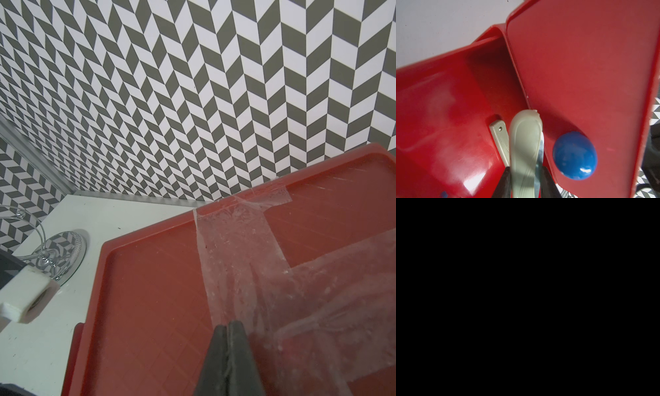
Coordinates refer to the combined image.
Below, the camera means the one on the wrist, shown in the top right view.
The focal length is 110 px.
Prompt: How wide is the blue knob located at (575, 156), so I know how far to open the claw? Roughly is fine.
Response: Around 31mm across.

Prompt: Estimate how far from the lens the blue knob located at (575, 156) is. Roughly is fine.
Response: Estimated at 80mm.

